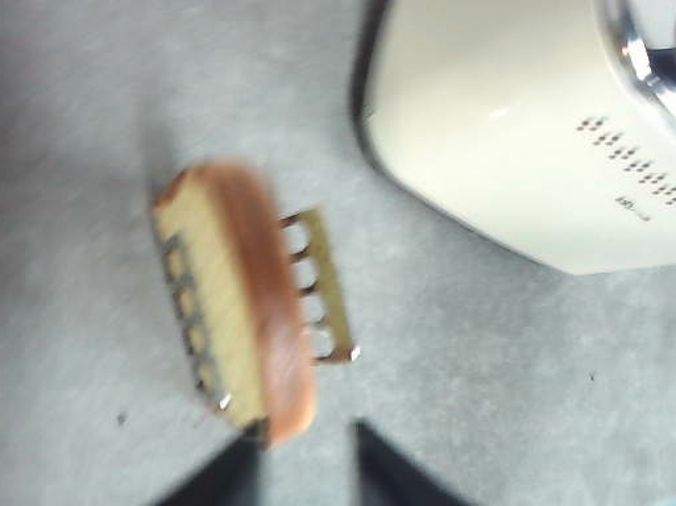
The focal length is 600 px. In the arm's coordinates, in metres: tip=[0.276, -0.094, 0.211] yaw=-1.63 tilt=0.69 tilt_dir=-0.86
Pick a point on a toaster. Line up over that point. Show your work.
Toaster: pixel (510, 132)
Spot straight below the gripper: (105, 415)
Offset right in the picture ≈ 0.164 m
Offset up in the picture ≈ 0.136 m
Picture right, in the arm's axes = (cos(yaw), sin(yaw)) = (cos(-1.63), sin(-1.63)) = (-0.059, -0.998)
Picture up, in the arm's axes = (-sin(yaw), cos(yaw)) = (0.998, -0.059)
Move = offset right × picture right + offset up × picture up = 0.164 × (-0.059, -0.998) + 0.136 × (0.998, -0.059) = (0.126, -0.172) m
Goal = tip + move = (0.276, -0.094) + (0.126, -0.172) = (0.402, -0.266) m
Distance to move = √(0.126² + (-0.172)²) = 0.213 m
Lined up to begin with (within 0.02 m)? 0.213 ≥ 0.02, so no
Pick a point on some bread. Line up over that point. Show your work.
Bread: pixel (236, 298)
Spot straight below the gripper: (105, 415)
Offset right in the picture ≈ 0.021 m
Offset up in the picture ≈ 0.046 m
Picture right, in the arm's axes = (cos(yaw), sin(yaw)) = (cos(-1.63), sin(-1.63)) = (-0.059, -0.998)
Picture up, in the arm's axes = (-sin(yaw), cos(yaw)) = (0.998, -0.059)
Move = offset right × picture right + offset up × picture up = 0.021 × (-0.059, -0.998) + 0.046 × (0.998, -0.059) = (0.045, -0.024) m
Goal = tip + move = (0.276, -0.094) + (0.045, -0.024) = (0.321, -0.118) m
Distance to move = √(0.045² + (-0.024)²) = 0.051 m
Lined up to begin with (within 0.02 m)? 0.051 ≥ 0.02, so no
